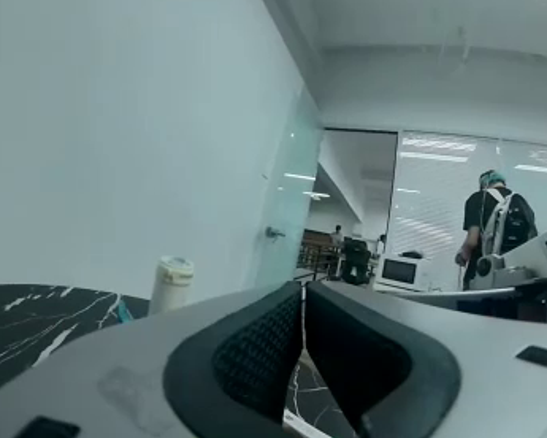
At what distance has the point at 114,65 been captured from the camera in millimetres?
676

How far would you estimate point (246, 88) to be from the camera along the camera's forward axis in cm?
134.9

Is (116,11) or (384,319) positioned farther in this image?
(116,11)

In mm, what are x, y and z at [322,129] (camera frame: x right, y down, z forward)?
(558, -1015, 2552)

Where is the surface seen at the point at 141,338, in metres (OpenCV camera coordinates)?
(-0.039, 0.037, 0.067)

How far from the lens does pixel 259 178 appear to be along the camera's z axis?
1717 mm

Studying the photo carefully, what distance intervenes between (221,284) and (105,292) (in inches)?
37.73

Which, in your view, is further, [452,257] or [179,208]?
[452,257]

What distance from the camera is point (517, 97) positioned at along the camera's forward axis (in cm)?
159.6

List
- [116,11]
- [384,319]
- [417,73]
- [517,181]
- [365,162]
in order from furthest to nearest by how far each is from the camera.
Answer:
[365,162] > [417,73] > [517,181] > [116,11] > [384,319]

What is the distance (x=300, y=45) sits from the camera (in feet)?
7.145

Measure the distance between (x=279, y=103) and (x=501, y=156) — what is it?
2.274 metres

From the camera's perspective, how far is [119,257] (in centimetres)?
92.6

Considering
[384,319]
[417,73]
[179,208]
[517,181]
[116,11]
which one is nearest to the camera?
[384,319]

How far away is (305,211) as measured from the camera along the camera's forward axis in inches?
99.41

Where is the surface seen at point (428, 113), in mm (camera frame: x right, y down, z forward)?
(1657, -1068, 2060)

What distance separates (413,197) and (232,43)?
6.775ft

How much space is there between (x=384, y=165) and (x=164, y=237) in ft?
10.258

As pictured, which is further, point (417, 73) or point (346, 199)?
point (346, 199)

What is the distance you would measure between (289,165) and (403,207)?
46.86 inches

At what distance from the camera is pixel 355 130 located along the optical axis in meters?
2.443

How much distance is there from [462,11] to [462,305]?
2942 mm

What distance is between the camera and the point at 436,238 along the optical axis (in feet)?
6.527
